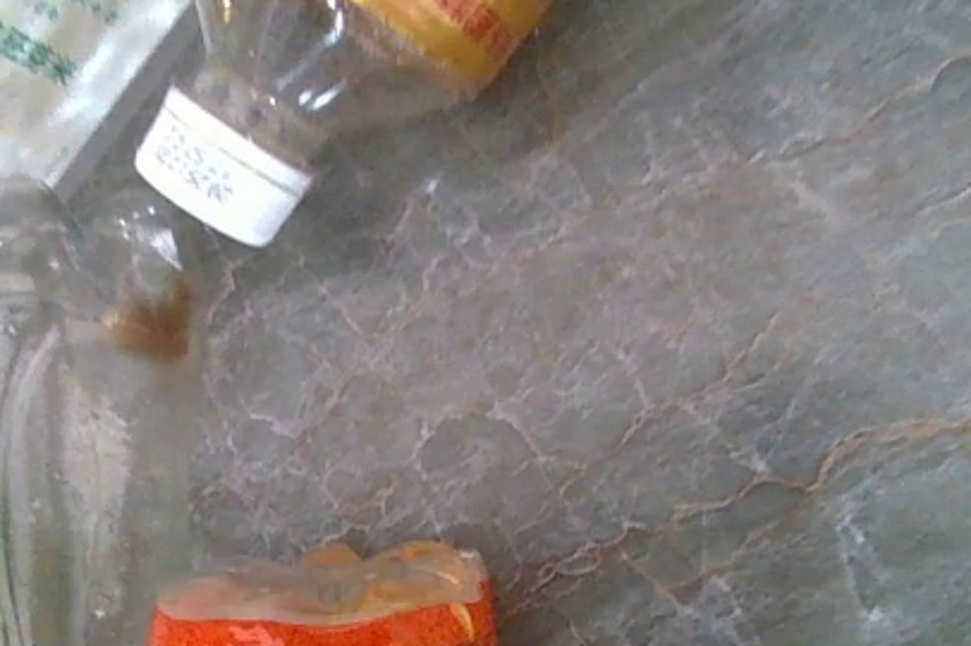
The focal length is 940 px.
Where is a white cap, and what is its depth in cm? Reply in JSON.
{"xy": [233, 185], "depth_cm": 16.5}
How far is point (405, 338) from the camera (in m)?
0.196
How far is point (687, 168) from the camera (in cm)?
17.6
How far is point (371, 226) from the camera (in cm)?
20.1
